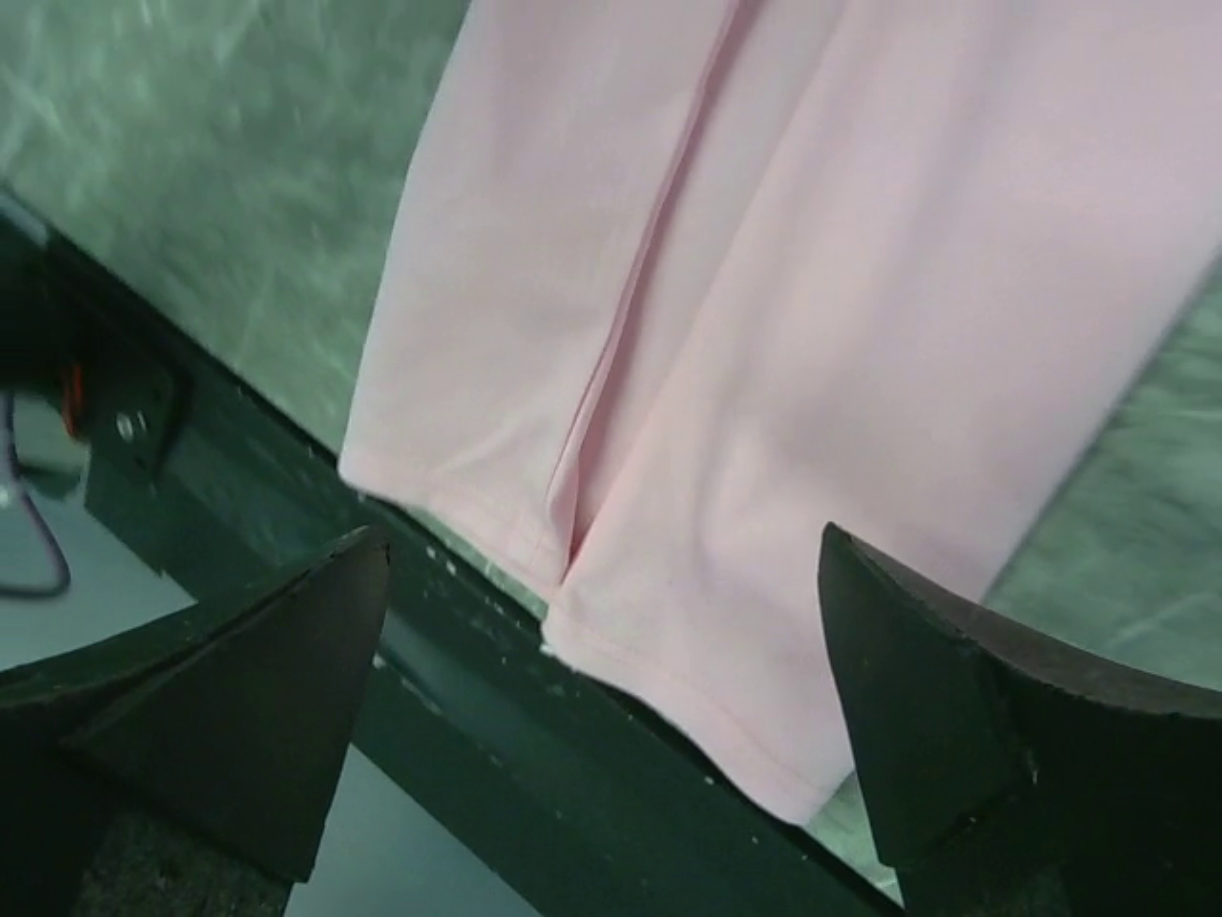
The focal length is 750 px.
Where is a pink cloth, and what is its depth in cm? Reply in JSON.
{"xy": [753, 272], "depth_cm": 23.3}
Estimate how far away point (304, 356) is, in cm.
32.0
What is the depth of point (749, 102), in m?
0.222
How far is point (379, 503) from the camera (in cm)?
32.0
